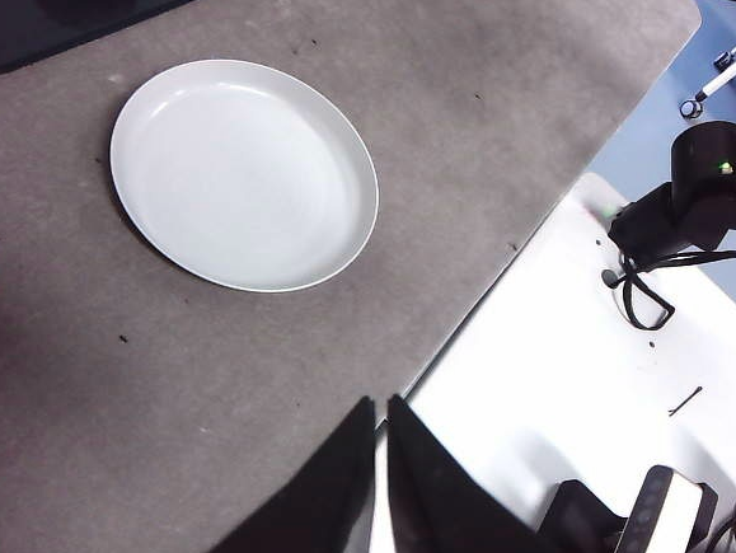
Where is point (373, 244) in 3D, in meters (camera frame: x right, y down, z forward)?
(0.004, -0.025, 0.446)

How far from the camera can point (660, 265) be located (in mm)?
555

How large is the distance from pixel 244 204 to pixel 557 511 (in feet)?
1.046

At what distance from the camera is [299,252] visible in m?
0.413

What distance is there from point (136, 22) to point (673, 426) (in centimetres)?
54.8

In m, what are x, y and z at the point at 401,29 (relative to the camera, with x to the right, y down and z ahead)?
(0.032, -0.238, 0.556)

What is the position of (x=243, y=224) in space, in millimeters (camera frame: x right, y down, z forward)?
(-87, -36, 404)

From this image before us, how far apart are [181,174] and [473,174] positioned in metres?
0.255

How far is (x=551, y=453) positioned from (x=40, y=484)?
341 millimetres

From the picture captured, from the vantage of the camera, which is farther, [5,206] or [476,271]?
[476,271]

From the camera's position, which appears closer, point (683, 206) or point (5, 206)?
point (5, 206)

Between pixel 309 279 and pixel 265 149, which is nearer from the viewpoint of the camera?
pixel 309 279

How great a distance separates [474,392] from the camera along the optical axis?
1.436 ft

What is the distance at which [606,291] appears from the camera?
536 millimetres

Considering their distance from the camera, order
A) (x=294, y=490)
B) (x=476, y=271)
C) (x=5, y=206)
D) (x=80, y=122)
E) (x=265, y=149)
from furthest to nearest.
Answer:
(x=476, y=271) > (x=265, y=149) > (x=80, y=122) > (x=5, y=206) > (x=294, y=490)

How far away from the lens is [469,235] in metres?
0.488

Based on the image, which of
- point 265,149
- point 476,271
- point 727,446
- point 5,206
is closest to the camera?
point 5,206

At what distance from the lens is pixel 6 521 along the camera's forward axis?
29.2cm

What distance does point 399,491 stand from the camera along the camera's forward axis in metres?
0.100

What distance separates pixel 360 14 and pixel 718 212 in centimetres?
36.2

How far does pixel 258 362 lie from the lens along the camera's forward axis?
0.374m

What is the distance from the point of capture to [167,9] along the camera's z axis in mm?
453

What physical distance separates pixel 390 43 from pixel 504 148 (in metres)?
0.145
